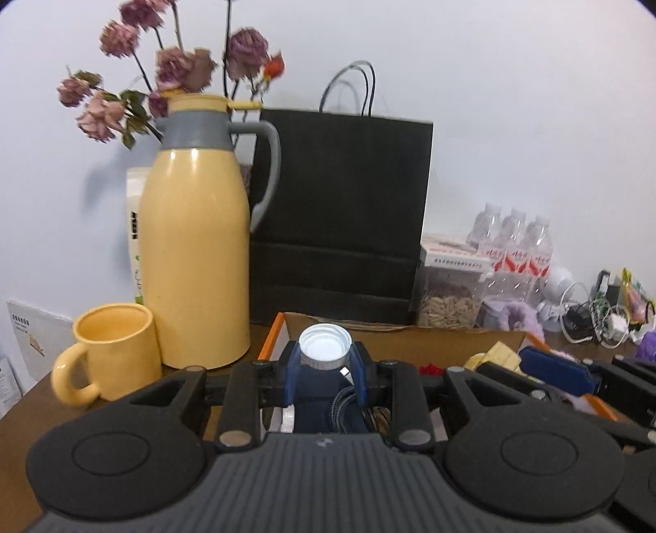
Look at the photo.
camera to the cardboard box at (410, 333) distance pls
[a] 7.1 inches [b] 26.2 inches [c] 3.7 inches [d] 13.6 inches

[d] 13.6 inches

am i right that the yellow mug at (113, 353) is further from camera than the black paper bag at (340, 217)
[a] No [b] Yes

[a] No

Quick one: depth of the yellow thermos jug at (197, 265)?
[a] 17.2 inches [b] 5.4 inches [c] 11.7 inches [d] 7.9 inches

[c] 11.7 inches

